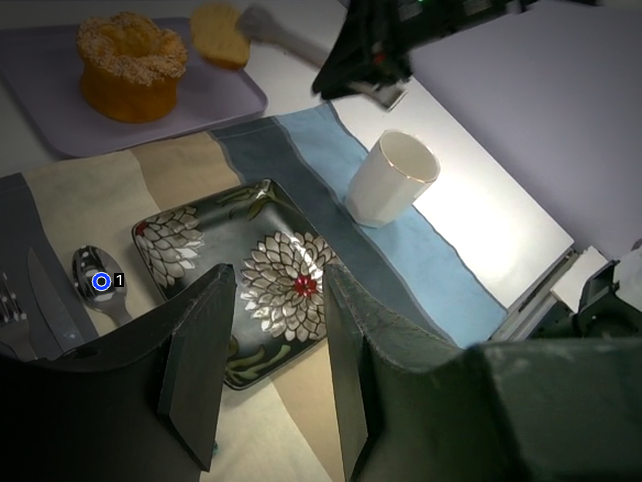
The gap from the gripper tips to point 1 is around 283 mm.
